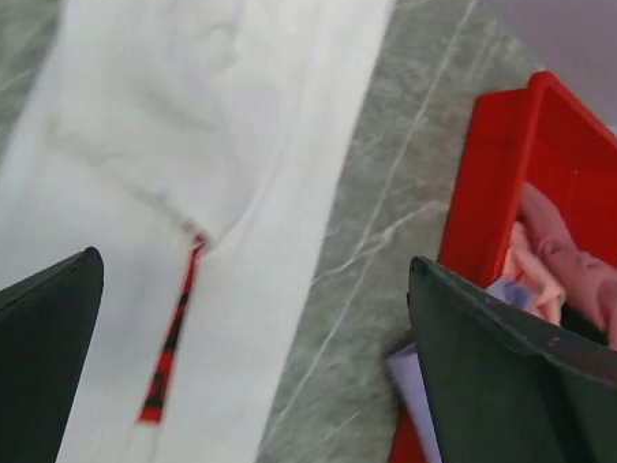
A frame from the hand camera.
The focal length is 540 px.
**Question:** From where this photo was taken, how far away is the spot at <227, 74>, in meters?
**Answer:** approx. 0.376 m

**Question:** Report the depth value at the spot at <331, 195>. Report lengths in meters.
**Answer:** approx. 0.458 m

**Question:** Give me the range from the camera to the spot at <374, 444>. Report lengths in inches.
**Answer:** approx. 21.1 in

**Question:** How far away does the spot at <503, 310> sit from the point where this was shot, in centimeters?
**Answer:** approx. 10.6 cm

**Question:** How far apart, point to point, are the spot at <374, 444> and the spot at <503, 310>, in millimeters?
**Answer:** approx. 473 mm

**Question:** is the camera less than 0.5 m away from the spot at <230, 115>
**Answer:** yes

